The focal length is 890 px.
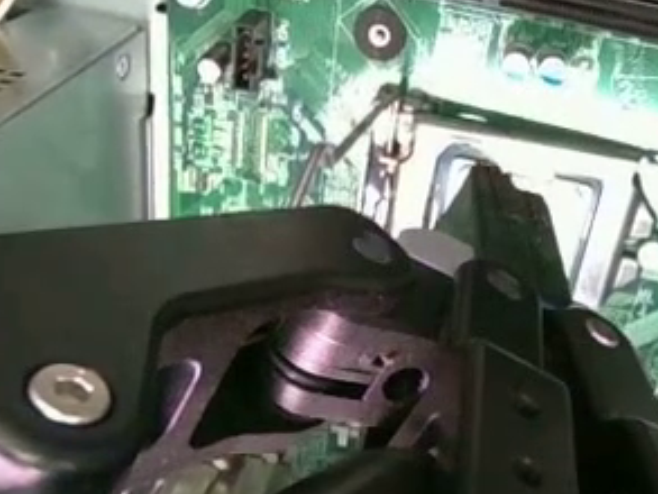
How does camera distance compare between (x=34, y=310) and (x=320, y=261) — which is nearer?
(x=34, y=310)

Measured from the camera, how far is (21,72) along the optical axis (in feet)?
0.634

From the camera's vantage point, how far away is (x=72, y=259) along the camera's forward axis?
8.9 cm

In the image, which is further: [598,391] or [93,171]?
[93,171]

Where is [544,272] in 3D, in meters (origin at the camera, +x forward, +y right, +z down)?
(0.137, 0.034, 0.004)

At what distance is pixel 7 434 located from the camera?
6.8 cm

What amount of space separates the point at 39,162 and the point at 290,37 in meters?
0.062

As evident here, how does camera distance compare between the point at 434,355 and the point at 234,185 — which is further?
the point at 234,185

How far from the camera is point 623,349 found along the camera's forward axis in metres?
0.123

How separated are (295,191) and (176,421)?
13.2cm

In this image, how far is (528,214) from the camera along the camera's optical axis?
15.2 centimetres

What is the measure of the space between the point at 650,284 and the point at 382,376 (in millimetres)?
121

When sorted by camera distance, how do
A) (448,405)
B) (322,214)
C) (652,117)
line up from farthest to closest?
(652,117)
(322,214)
(448,405)

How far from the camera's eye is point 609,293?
209 millimetres

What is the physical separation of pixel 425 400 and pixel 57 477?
1.93 inches

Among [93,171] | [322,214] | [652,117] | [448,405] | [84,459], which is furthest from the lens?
[93,171]

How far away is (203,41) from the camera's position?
0.214 m

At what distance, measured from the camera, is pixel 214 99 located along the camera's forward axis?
22.1 cm

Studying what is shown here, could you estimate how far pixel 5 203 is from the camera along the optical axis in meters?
0.181

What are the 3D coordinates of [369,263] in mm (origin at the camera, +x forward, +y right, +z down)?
(111, 5, 2)

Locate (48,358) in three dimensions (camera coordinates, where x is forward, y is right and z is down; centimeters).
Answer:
(7.6, -2.3, 0.9)

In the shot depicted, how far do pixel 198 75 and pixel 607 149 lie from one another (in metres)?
0.098

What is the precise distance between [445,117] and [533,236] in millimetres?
66
